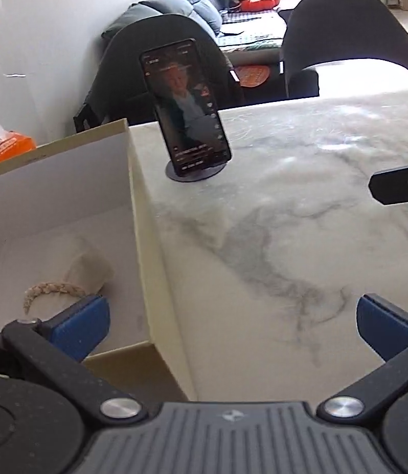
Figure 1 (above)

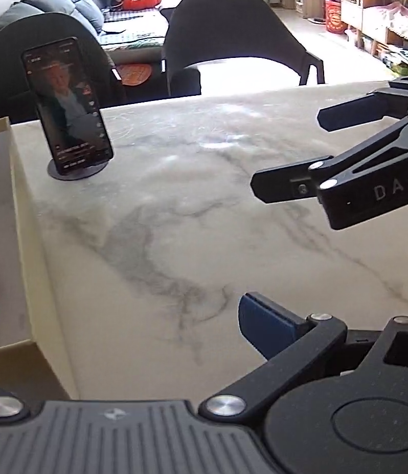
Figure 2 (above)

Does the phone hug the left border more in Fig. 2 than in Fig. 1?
yes
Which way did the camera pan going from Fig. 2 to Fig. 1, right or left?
left
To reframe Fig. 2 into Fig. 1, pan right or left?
left
